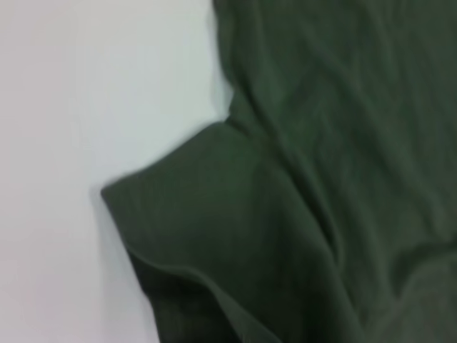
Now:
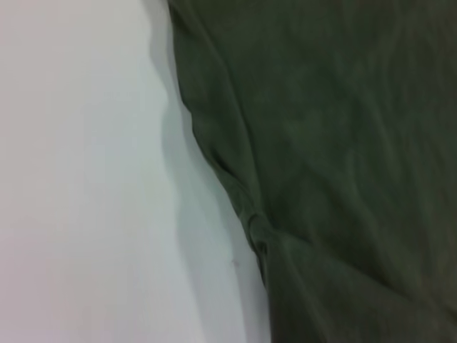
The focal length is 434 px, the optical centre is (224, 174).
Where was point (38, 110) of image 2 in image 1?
[94, 12]
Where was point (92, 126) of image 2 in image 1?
[139, 28]
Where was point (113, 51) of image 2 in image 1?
out of view
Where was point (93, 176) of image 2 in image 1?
[142, 69]
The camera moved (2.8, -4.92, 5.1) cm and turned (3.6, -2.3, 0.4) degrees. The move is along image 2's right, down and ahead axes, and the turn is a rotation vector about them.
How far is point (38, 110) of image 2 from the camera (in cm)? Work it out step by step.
In image 1: (94, 12)
Lens distortion: small
With the camera's turn undone = (94, 12) rotated by (-3.6, 2.3, -0.4) degrees = (114, 45)
Shift in x = 114 - 38 = 76 px
Pixels from centre = 114 - 224 = -110 px
Depth = (focal length · move right - pixels from centre · move ahead) / shift = (434 · 2.8 - (-110) · 5.1) / 76 = (1215.2 - (-561)) / 76 = 1776.2 / 76 = 23.4 cm
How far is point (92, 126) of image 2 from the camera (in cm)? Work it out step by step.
In image 1: (139, 28)
Lens distortion: small
With the camera's turn undone = (139, 28) rotated by (-3.6, 2.3, -0.4) degrees = (157, 59)
Shift in y = 59 - 126 = -67 px
Pixels from centre = 59 - 174 = -115 px
Depth = (focal length · move down - pixels from centre · move ahead) / shift = (434 · (-4.92) - (-115) · 5.1) / (-67) = (-2135.28 - (-586.5)) / (-67) = -1548.78 / (-67) = 23.1 cm
